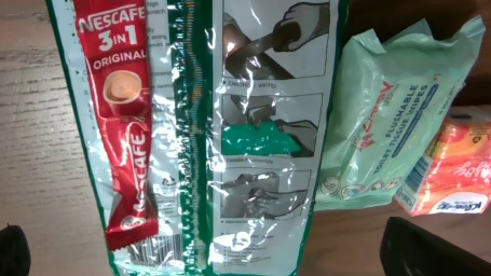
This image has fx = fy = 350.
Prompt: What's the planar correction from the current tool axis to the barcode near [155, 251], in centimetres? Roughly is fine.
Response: Move 3 centimetres to the left and 10 centimetres down.

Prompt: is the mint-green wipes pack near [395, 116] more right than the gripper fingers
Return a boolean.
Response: true

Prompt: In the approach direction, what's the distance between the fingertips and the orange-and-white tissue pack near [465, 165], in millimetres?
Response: 109 millimetres along the approach axis.

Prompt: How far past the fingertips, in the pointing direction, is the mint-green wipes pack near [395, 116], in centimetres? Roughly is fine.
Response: About 10 centimetres.

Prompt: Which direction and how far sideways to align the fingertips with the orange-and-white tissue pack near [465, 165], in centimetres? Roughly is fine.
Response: From here, 16 centimetres to the right.

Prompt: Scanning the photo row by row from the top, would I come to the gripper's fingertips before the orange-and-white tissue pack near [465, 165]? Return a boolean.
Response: False.

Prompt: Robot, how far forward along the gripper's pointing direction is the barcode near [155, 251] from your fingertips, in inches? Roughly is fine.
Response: 4 inches from the fingertips.

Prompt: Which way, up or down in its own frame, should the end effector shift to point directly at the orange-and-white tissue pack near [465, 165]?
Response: It's down.

